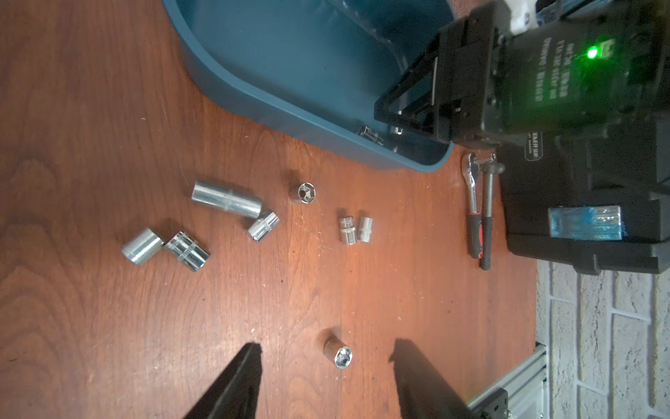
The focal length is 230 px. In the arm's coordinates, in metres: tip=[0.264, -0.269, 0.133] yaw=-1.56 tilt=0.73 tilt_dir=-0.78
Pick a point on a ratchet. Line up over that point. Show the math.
Ratchet: pixel (471, 196)
Spot straight below the gripper: (253, 279)
Error right in the image: about 0.326 m
Error up in the image: about 0.077 m
Image right, in the arm's axes = (cos(yaw), sin(yaw)) = (cos(-1.56), sin(-1.56)) = (0.011, -1.000)
Image up, in the arm's axes = (-sin(yaw), cos(yaw)) = (1.000, 0.011)
Move = error right * image right + error up * image up = 0.326 * (0.011, -1.000) + 0.077 * (1.000, 0.011) = (0.081, -0.325) m
Target = tip + move = (0.264, -0.269) + (0.081, -0.325) = (0.345, -0.594) m
Distance to move = sqrt(0.081^2 + (-0.325)^2) = 0.335 m
Lined up before moving (within 0.02 m)? 0.335 >= 0.02, so no
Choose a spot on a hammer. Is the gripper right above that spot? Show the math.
Hammer: pixel (487, 217)
Spot straight below the gripper: (253, 279)
Error right in the image: about 0.367 m
Error up in the image: about 0.047 m
Image right, in the arm's axes = (cos(yaw), sin(yaw)) = (cos(-1.56), sin(-1.56)) = (0.011, -1.000)
Image up, in the arm's axes = (-sin(yaw), cos(yaw)) = (1.000, 0.011)
Move = error right * image right + error up * image up = 0.367 * (0.011, -1.000) + 0.047 * (1.000, 0.011) = (0.051, -0.366) m
Target = tip + move = (0.264, -0.269) + (0.051, -0.366) = (0.315, -0.635) m
Distance to move = sqrt(0.051^2 + (-0.366)^2) = 0.370 m
Lined up (within 0.02 m)? 0.370 >= 0.02, so no
